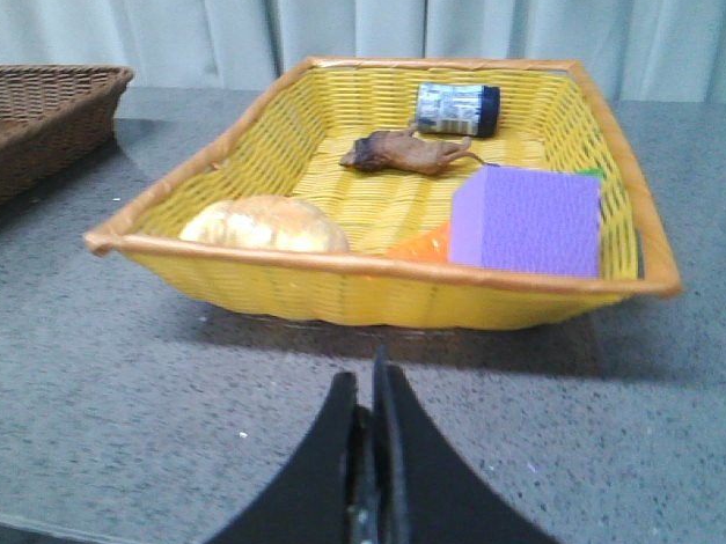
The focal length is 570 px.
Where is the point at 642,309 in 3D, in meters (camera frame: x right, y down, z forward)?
(0.168, 0.022, 0.347)

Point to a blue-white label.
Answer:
(457, 109)

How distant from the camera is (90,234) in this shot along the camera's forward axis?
0.291m

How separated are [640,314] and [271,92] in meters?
0.357

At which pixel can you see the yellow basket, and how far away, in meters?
[374, 288], 0.280 meters

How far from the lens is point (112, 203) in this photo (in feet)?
1.619

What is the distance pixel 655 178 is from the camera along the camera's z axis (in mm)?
500

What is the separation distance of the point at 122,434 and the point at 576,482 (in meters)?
0.210

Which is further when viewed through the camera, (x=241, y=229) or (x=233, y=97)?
(x=233, y=97)

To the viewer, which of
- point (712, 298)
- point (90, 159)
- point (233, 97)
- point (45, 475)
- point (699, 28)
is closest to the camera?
point (45, 475)

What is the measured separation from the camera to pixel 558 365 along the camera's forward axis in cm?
30.8

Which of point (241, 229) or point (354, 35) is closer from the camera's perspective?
point (241, 229)

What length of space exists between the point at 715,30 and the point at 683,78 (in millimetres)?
57

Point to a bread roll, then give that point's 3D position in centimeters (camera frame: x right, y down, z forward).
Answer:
(264, 225), at (-5.6, -2.7, 32.5)

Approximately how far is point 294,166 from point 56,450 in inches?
12.06

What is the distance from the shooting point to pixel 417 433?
87mm

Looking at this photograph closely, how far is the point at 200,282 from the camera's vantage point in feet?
1.016

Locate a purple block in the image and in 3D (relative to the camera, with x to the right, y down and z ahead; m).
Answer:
[527, 219], at (0.082, -0.026, 0.284)

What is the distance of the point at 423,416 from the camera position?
9.3 cm

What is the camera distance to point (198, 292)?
323 millimetres

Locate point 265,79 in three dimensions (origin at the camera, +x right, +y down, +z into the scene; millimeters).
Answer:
(-131, -260, 765)
